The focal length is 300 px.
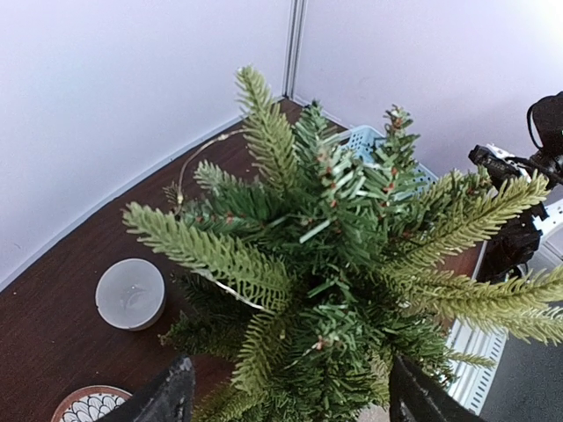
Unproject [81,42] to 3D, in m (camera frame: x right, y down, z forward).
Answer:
(-0.357, -0.304, 0.357)

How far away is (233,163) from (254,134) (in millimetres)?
554

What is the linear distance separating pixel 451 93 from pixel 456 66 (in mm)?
72

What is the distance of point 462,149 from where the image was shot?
2.224 feet

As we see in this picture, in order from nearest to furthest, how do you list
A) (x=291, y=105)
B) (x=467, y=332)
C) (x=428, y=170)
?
(x=467, y=332) → (x=428, y=170) → (x=291, y=105)

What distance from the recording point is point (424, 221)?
0.140m

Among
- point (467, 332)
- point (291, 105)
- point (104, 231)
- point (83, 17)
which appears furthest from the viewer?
point (291, 105)

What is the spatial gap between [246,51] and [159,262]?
22.30 inches

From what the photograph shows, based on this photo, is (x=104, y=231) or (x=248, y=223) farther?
(x=104, y=231)

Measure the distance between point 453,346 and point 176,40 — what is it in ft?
2.650

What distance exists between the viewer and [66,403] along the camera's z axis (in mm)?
295

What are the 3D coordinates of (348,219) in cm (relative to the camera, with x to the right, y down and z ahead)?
(2.3, 0.0, 11.4)

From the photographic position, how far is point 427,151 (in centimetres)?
75.1

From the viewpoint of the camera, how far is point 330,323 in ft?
0.405

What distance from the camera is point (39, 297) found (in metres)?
0.414

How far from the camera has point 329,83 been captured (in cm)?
82.2

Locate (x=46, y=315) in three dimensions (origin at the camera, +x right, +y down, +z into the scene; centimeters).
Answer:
(-44.8, 17.5, 39.8)

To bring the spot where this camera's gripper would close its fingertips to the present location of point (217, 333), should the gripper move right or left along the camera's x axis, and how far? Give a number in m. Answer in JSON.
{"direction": "left", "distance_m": 0.047}

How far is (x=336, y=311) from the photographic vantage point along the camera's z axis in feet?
0.419

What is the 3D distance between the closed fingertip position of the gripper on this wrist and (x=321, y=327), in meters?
0.031

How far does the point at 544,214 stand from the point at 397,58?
1.744 feet

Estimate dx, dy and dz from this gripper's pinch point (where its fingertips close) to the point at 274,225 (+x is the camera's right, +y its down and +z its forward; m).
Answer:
(-0.008, -0.050, 0.046)

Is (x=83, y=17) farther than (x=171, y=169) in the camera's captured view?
No

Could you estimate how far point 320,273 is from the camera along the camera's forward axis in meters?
0.154

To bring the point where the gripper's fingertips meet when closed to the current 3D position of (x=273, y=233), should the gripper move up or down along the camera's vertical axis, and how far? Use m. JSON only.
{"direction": "up", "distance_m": 0.047}

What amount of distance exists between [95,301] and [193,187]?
31.3 centimetres

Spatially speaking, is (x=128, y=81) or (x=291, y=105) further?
(x=291, y=105)
